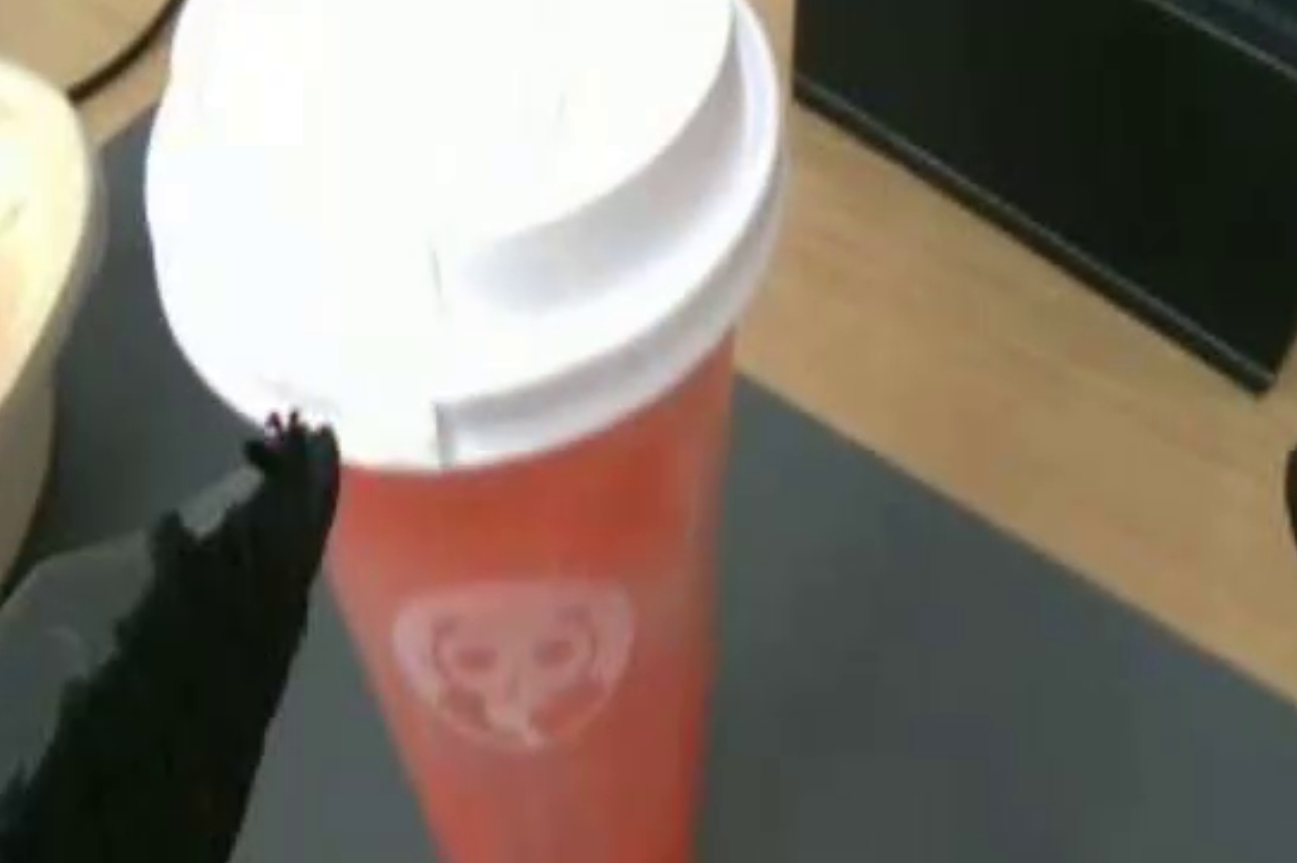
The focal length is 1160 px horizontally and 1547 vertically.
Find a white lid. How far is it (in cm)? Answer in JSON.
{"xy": [449, 306], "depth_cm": 13.5}
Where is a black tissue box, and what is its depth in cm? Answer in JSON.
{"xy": [1164, 79], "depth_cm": 35.8}
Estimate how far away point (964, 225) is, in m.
0.427
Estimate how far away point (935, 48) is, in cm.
40.7
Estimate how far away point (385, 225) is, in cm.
13.5
